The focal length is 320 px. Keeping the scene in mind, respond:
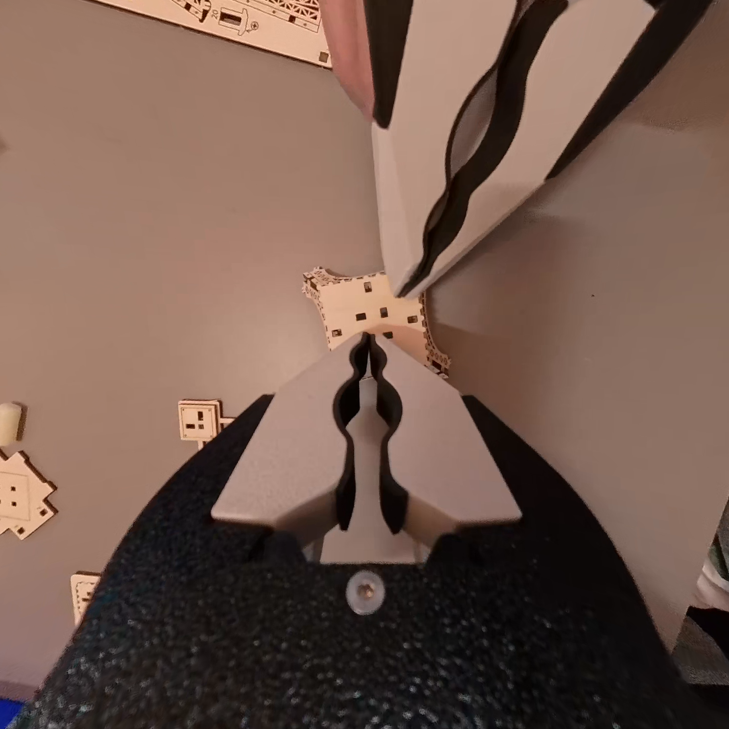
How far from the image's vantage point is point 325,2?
0.100 metres

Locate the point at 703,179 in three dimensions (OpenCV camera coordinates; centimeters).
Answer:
(16.9, -9.2, 16.1)

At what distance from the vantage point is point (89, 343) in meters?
0.198

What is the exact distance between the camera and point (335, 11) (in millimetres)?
97

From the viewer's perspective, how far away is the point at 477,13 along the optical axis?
0.078 metres

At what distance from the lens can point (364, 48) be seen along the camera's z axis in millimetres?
96

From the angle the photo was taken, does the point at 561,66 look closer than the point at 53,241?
Yes

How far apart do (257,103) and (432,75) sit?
0.130m

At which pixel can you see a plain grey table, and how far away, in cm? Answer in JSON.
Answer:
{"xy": [149, 193], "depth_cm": 18.3}

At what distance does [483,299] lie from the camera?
178 mm

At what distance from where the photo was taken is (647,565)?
7.55 inches

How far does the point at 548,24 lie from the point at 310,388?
0.373 feet

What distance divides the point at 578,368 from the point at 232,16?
0.839ft

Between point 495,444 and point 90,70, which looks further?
point 90,70

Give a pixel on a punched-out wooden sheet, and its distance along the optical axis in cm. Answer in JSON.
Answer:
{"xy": [233, 17], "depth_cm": 16.6}

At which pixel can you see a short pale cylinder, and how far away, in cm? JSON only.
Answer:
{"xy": [8, 421], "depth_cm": 20.2}

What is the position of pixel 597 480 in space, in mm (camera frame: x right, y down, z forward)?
(137, 68, 187)

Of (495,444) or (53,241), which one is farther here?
(53,241)

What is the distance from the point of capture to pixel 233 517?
6.4 centimetres

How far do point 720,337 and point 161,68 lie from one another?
32.8 centimetres
